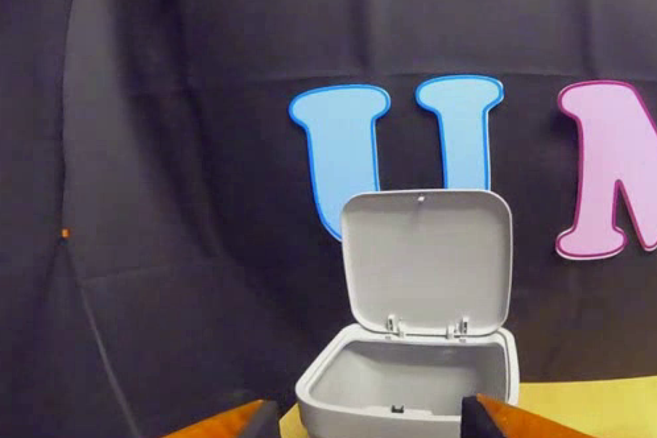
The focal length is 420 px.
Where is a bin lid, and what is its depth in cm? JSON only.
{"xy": [426, 236], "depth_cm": 46.8}
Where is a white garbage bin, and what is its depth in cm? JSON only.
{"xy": [426, 352], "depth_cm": 50.4}
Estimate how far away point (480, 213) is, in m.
0.444
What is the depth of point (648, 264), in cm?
59.2
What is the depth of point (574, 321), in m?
0.658
